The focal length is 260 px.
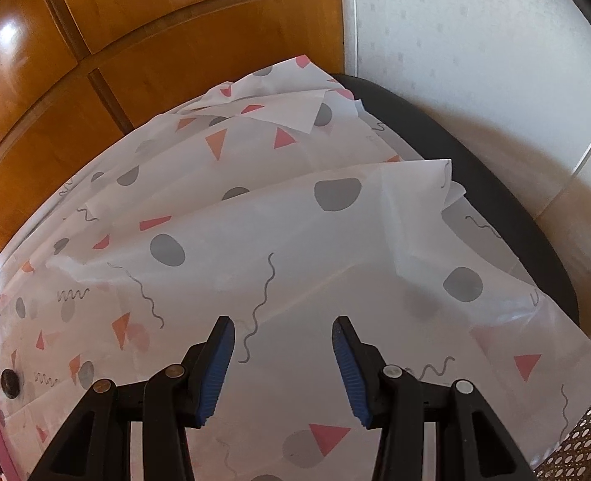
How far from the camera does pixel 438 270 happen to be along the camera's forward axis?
15.0cm

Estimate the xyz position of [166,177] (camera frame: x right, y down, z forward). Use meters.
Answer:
(-0.134, -0.068, 0.237)

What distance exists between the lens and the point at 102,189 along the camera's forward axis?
21.9 cm

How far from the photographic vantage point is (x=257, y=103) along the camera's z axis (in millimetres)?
261

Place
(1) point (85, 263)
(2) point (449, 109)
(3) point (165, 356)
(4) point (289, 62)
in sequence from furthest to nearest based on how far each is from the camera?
(2) point (449, 109) → (4) point (289, 62) → (1) point (85, 263) → (3) point (165, 356)

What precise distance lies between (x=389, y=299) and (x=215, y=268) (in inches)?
5.18

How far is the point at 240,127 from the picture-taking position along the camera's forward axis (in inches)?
9.74

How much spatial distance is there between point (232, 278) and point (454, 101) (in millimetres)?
342

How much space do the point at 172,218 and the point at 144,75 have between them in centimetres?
21.7

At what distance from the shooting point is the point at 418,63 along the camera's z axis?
26.6cm

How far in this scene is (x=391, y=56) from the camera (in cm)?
29.9

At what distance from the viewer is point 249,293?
18.3 centimetres

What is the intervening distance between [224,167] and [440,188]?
20.3cm

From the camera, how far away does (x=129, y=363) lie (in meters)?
0.16

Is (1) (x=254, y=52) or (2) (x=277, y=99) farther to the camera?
(1) (x=254, y=52)

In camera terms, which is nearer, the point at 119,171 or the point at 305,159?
the point at 305,159

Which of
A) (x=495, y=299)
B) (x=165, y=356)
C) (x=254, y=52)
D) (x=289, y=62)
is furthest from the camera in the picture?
(x=254, y=52)

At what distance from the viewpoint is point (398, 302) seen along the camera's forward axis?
0.558 feet

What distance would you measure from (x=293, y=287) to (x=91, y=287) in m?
0.22

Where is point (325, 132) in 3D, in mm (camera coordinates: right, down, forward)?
(33, -118, 261)

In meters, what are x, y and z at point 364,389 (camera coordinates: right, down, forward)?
(0.022, 0.046, 0.068)

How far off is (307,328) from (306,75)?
26.4cm

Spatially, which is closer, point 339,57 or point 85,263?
point 85,263
